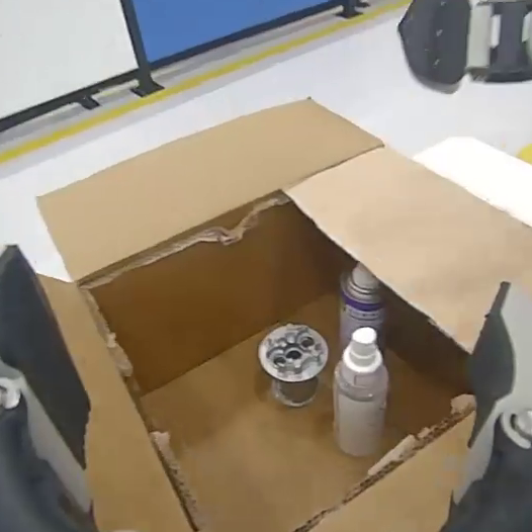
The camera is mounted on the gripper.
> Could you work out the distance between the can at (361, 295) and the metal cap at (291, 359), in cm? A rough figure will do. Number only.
8
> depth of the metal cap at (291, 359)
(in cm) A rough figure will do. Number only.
42
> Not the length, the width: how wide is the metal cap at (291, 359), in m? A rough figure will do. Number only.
0.06
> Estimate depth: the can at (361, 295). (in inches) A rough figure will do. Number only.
15
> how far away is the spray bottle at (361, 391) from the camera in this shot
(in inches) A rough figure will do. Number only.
13
